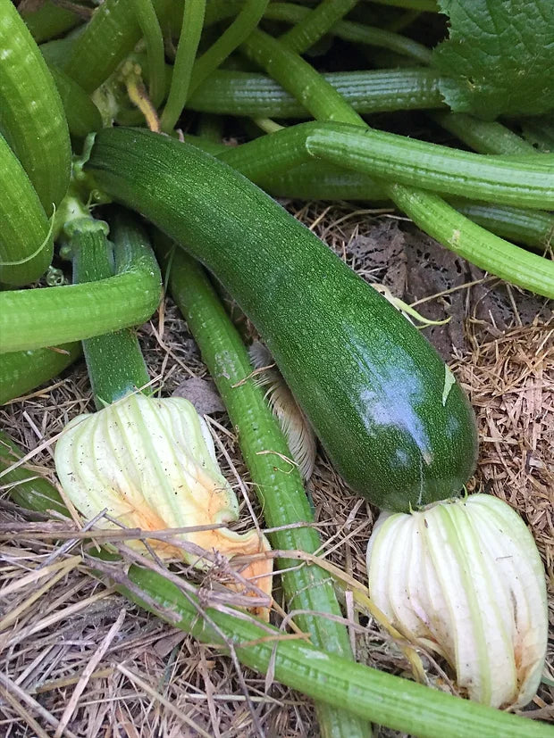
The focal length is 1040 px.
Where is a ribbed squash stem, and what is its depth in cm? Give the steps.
Position in the image: (346, 82)
Edges: (190, 96), (439, 89)
Size in the image = sqrt((439 - 190)**2 + (96 - 89)**2) = 249 px
Physical size ~ 13.5 cm
Depth = focal length * physical size / size in the image = 1040 * 13.5 / 249 = 56.4 cm
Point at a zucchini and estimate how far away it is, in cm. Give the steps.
Position in the image: (307, 320)
Edges: (120, 128), (463, 484)
Size in the image = sqrt((463 - 120)**2 + (484 - 128)**2) = 494 px
Physical size ~ 23.0 cm
Depth = focal length * physical size / size in the image = 1040 * 23.0 / 494 = 48.4 cm
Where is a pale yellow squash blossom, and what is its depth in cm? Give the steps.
Position in the image: (156, 480)
Edges: (74, 419), (271, 566)
Size in the image = sqrt((271 - 74)**2 + (566 - 419)**2) = 246 px
Physical size ~ 10.9 cm
Depth = focal length * physical size / size in the image = 1040 * 10.9 / 246 = 46.1 cm
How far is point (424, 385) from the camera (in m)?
0.468
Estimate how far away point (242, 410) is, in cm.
50.3
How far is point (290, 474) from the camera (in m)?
0.489
